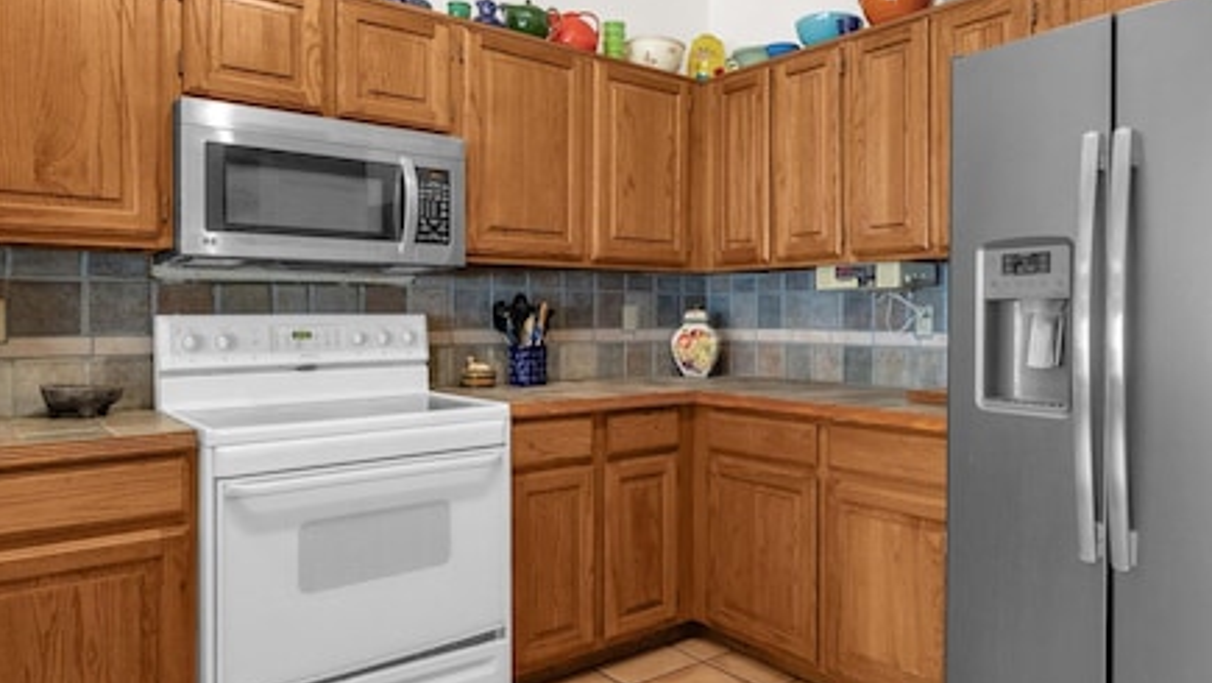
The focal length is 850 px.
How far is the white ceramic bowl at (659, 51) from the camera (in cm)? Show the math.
Endpoints: (626, 46), (686, 57)
Physical size ≈ 23.6 cm
Apparent size = √((686 − 626)² + (57 − 46)²) = 61 px
Distance = focal length × physical size ÷ apparent size = 850 × 23.6 ÷ 61 = 328.9 cm
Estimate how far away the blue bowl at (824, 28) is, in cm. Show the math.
Endpoints: (796, 35), (861, 18)
Physical size ≈ 23.7 cm
Apparent size = √((861 − 796)² + (35 − 18)²) = 67 px
Distance = focal length × physical size ÷ apparent size = 850 × 23.7 ÷ 67 = 300.7 cm
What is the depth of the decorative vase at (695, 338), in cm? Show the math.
Endpoints: (695, 307), (695, 379)
Physical size ≈ 29.4 cm
Apparent size = 379 − 307 = 72 px
Distance = focal length × physical size ÷ apparent size = 850 × 29.4 ÷ 72 = 347.1 cm
